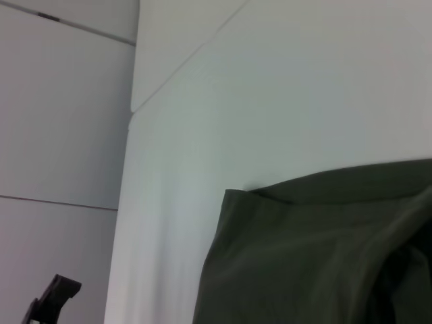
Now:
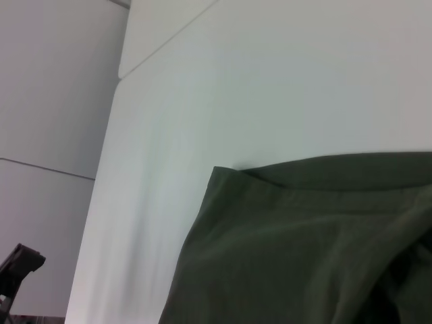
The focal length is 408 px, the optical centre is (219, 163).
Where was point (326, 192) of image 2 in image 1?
[329, 205]
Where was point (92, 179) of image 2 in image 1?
[115, 209]
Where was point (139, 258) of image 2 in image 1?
[164, 283]
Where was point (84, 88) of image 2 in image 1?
[99, 124]
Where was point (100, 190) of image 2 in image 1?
[123, 220]
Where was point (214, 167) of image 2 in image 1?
[226, 190]
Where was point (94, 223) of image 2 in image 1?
[119, 253]
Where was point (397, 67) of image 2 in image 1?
[381, 84]
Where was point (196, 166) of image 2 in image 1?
[209, 190]
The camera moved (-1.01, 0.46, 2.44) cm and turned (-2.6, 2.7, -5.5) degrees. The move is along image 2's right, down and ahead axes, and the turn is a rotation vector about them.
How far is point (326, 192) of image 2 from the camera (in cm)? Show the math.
Same point in image 1: (329, 205)
Lens distortion: small
With the camera's turn undone = (329, 205) rotated by (2.6, -2.7, 5.5) degrees = (305, 195)
Disparity in x = 305 − 326 = -21 px
Pixels from centre = 305 − 219 = 86 px
Depth = (focal length × move right − pixels from centre × move ahead) / disparity = (408 × (-1.01) − 86 × 2.44) / (-21) = (-412.08 − 209.84) / (-21) = -621.92 / (-21) = 29.6 cm
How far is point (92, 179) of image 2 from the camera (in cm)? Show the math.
Same point in image 1: (115, 209)
Lens distortion: small
With the camera's turn undone = (115, 209) rotated by (2.6, -2.7, 5.5) degrees = (92, 180)
Disparity in y = 180 − 179 = 1 px, too small to triangulate
Estimated depth ≈ 97.8 cm
